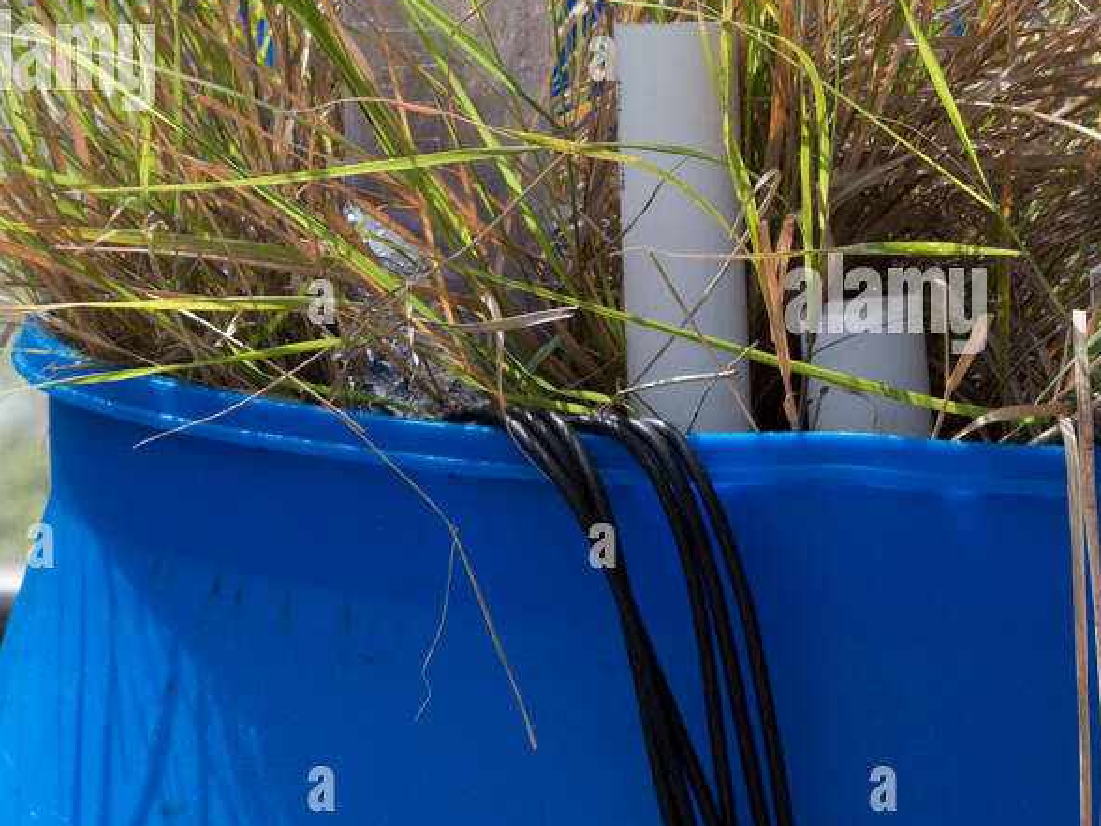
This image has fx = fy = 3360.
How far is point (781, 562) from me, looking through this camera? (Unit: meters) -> 0.945 m
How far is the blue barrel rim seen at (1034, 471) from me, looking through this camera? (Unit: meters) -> 0.929 m
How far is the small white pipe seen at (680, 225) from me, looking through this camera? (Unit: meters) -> 1.016 m
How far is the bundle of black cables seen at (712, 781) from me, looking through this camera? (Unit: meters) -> 0.941 m
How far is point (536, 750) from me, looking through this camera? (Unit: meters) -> 0.956 m
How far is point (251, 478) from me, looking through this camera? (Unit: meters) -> 0.989 m
